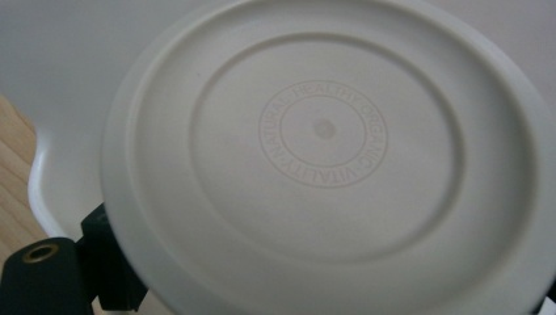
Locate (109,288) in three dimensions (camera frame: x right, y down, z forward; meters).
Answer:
(-0.038, 0.030, 0.064)

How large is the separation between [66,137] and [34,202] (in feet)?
0.077

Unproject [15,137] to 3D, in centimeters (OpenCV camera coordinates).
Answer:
(-14.6, -1.1, 15.7)

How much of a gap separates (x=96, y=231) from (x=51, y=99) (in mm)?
50

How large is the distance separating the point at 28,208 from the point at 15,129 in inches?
2.12

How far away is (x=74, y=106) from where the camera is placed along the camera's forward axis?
9.4cm

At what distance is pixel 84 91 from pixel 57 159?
0.96 inches

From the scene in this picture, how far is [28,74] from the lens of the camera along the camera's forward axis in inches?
3.12

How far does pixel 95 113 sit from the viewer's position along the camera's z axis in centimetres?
10.1

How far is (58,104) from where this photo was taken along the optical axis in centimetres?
9.0

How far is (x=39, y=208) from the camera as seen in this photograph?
0.083 m

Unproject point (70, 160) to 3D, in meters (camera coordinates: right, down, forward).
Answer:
(-0.072, 0.001, 0.098)

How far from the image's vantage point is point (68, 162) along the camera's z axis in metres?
0.098

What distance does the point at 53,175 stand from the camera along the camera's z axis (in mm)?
92

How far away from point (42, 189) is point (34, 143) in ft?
0.306

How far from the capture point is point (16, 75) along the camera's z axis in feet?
0.252

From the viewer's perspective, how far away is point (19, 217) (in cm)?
13.5
